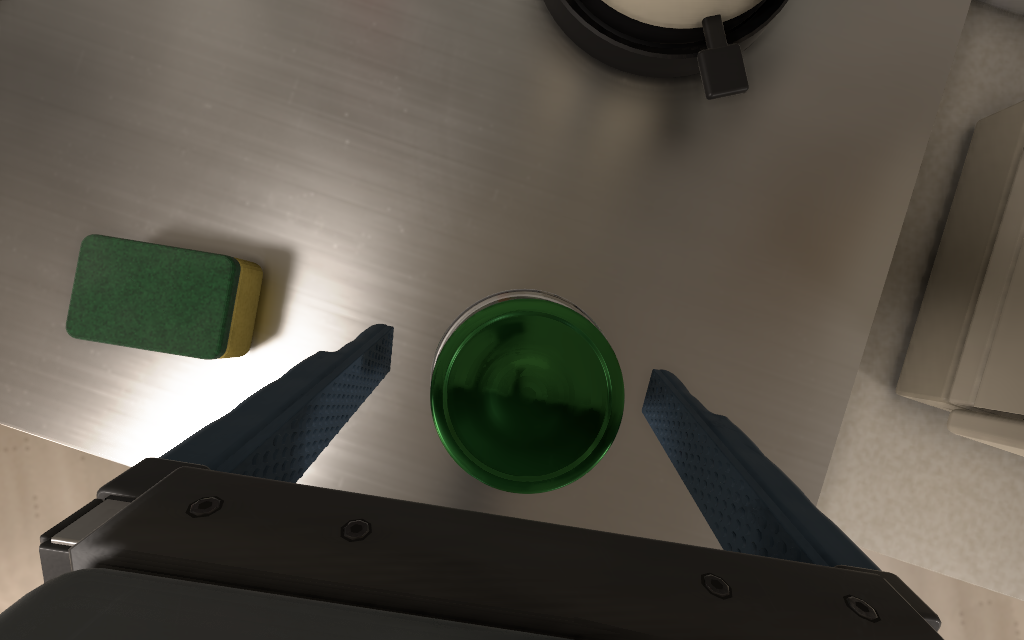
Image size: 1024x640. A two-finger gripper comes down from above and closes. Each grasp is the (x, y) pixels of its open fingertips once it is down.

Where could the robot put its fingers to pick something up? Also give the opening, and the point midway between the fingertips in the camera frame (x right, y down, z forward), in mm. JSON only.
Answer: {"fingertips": [[170, 364], [193, 235]], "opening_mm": 87, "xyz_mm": [-219, -14, 273]}

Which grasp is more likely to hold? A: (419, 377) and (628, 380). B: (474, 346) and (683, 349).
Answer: A

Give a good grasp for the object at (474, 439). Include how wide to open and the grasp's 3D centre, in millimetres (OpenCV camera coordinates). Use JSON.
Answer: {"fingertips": [[422, 411], [625, 354]], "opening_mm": 90, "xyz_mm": [5, 27, 176]}

